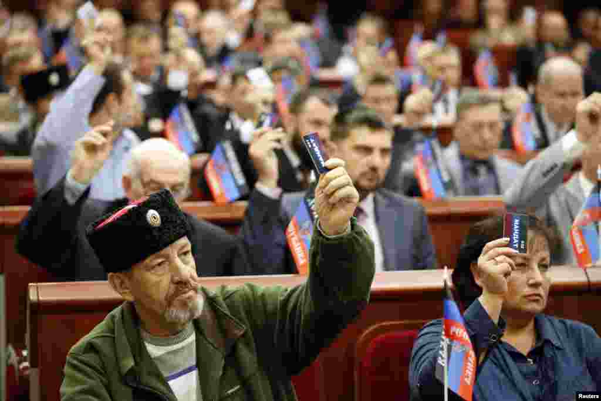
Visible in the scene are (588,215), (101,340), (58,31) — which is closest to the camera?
(101,340)

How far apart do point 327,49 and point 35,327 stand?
16.3m

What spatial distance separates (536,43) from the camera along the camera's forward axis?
21.5 metres

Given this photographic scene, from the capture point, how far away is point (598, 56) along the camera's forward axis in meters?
20.0

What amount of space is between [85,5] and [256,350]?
434 centimetres

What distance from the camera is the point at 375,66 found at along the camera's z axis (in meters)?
17.2

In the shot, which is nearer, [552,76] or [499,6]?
[552,76]

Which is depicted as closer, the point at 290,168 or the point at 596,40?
the point at 290,168

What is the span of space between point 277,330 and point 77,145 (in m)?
2.60

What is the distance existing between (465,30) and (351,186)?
18893mm

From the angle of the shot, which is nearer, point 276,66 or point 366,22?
point 276,66

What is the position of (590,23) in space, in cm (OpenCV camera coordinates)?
(314, -192, 2337)

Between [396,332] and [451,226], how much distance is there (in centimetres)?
319

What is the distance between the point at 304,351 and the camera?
548cm

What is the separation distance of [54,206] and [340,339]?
5.46 feet

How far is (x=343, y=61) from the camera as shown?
2170 centimetres

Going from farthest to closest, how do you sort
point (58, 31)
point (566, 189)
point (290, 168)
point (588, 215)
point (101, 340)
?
1. point (58, 31)
2. point (290, 168)
3. point (566, 189)
4. point (588, 215)
5. point (101, 340)

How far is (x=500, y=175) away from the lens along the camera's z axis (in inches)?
462

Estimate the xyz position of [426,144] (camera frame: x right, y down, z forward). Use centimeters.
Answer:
(62, -28, 1066)

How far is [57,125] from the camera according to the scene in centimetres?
929

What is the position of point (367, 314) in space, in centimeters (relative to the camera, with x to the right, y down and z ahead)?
(21, 36, 683)

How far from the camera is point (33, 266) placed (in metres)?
8.99

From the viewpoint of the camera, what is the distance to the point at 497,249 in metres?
5.57
